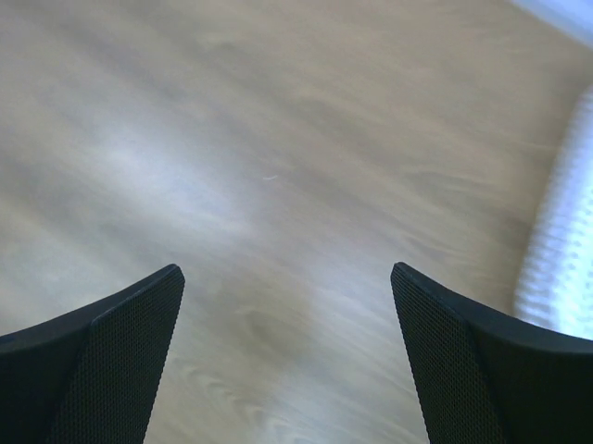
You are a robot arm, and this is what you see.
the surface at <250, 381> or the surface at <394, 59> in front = the surface at <250, 381>
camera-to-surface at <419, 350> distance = 12 cm
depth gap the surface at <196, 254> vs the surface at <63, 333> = 26 cm
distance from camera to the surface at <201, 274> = 33 cm
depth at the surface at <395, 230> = 36 cm
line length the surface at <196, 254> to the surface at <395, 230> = 19 cm
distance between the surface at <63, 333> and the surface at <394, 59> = 40 cm
